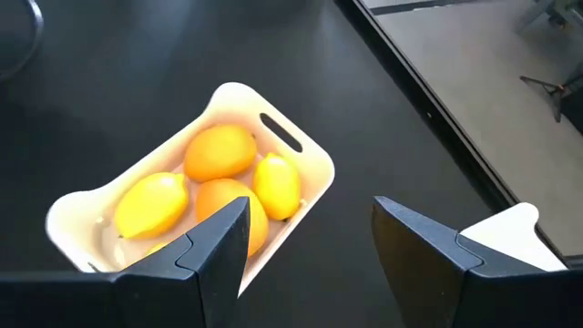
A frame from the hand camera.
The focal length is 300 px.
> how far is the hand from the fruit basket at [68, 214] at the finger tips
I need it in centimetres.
Approximately 20.0 cm
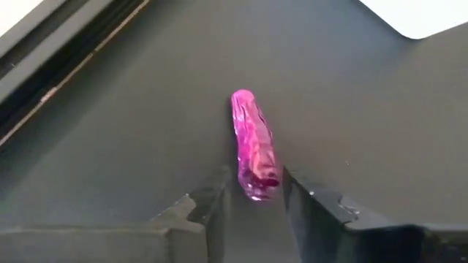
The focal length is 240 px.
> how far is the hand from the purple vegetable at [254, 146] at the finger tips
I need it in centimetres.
Approximately 1.4 cm
